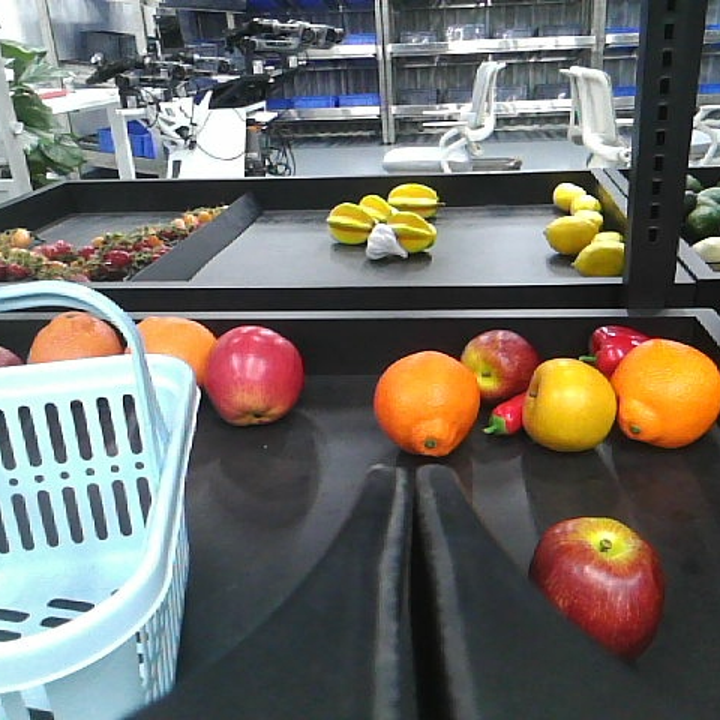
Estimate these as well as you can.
<question>Looking through the gripper camera, what's the vertical distance between the gripper's aim line and the basket?
(A) 5.1in down
(B) 5.1in up</question>
<answer>A</answer>
<question>Should the TCP slide left or right to align with the basket?
(A) right
(B) left</question>
<answer>B</answer>
<question>if the hand moves 6in straight ahead, does it still fall short of the basket
(A) Yes
(B) No</question>
<answer>B</answer>
<question>Please report the left/right offset of the apple from the gripper.
(A) 4.0in right
(B) 4.0in left</question>
<answer>A</answer>
<question>Along the approach axis only, how far from the fingertips to the apple?
(A) 5.6in
(B) 9.2in</question>
<answer>B</answer>
